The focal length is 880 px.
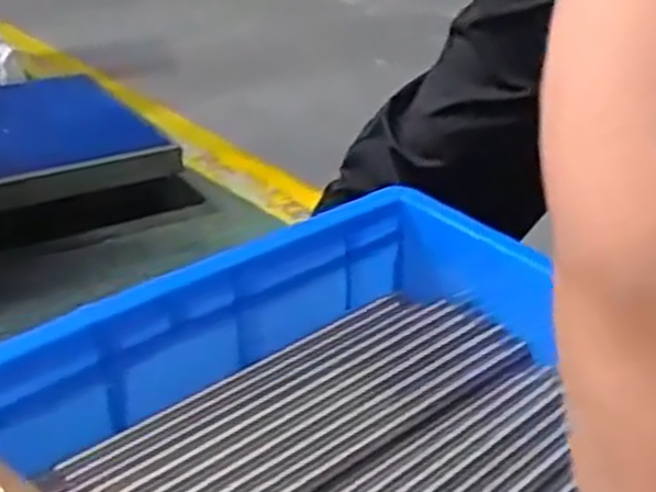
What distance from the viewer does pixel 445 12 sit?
79.02 inches

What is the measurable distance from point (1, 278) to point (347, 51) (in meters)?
0.982

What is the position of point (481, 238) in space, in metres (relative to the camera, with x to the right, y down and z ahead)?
(0.082, -0.004, 0.467)

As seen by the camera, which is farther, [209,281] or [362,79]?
[362,79]

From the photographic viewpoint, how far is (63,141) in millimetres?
1181

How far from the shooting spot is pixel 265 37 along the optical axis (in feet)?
6.099

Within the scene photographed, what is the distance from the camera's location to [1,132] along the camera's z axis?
1219 millimetres

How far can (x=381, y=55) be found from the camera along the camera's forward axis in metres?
1.803

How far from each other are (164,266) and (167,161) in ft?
0.526

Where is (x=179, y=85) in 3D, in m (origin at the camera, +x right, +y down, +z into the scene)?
(-0.277, -0.300, 1.631)

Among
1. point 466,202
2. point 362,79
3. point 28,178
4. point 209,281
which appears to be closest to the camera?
point 209,281

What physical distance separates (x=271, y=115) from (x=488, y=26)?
1108 millimetres

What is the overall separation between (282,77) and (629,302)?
157.8 centimetres

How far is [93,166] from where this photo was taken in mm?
1129

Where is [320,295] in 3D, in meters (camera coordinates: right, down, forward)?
(-0.004, 0.027, 0.481)

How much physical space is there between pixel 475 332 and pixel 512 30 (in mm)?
185

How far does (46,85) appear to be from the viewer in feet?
4.411

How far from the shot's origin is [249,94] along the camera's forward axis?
1.640m

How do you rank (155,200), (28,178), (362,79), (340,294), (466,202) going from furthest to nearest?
(362,79), (155,200), (28,178), (466,202), (340,294)

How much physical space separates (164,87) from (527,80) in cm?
118.1

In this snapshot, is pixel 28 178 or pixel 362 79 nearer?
pixel 28 178

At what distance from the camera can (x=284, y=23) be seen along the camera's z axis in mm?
1938
